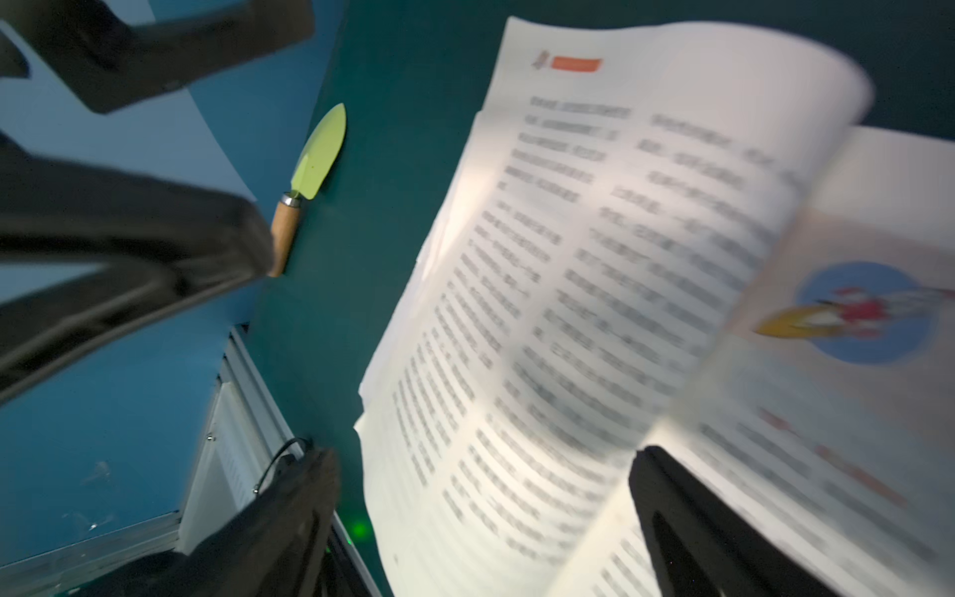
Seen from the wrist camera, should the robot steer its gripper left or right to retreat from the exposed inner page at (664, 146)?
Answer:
Left.
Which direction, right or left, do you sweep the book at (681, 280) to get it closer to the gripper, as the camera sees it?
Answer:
Left.
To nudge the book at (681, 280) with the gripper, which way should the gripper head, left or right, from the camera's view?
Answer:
Right.
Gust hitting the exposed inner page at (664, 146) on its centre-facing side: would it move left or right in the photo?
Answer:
Right.
